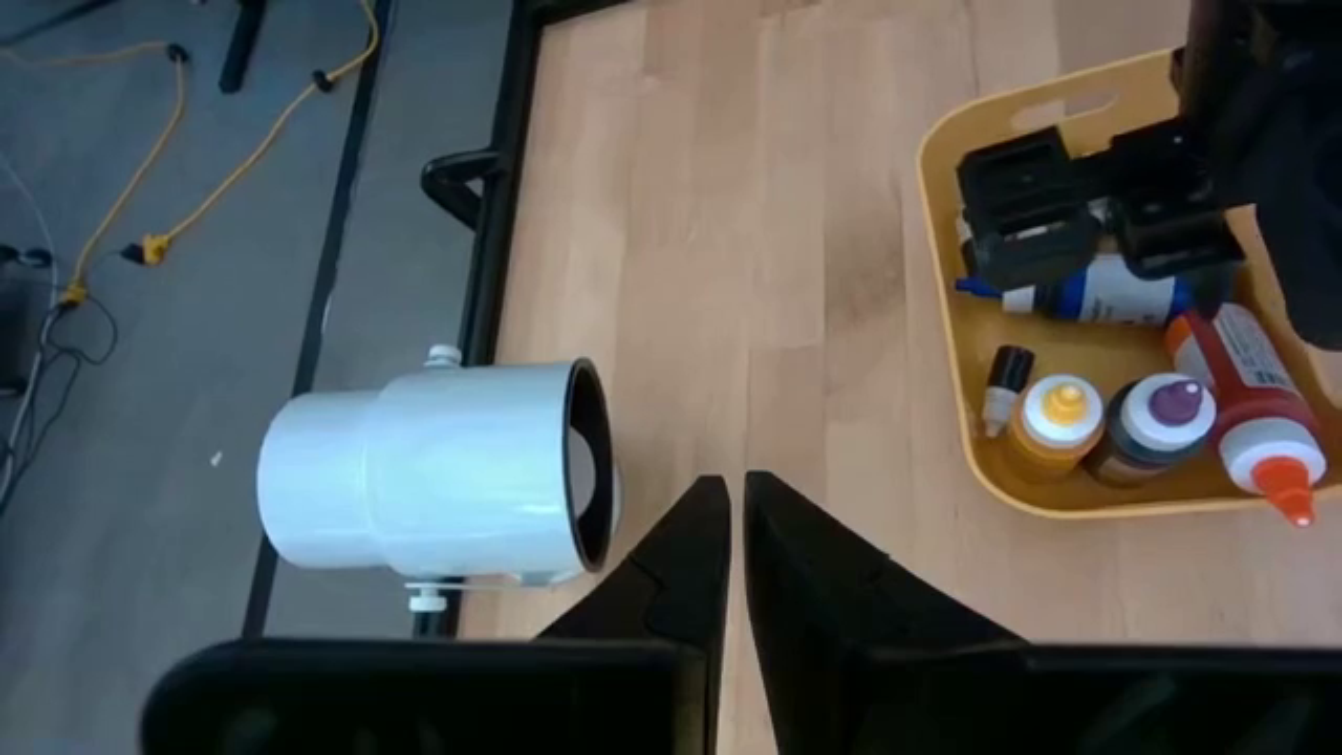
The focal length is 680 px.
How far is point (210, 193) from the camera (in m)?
2.160
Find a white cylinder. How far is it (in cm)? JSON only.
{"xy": [430, 500], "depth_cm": 29.9}
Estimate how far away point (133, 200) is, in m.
2.309
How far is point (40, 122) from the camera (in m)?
2.719
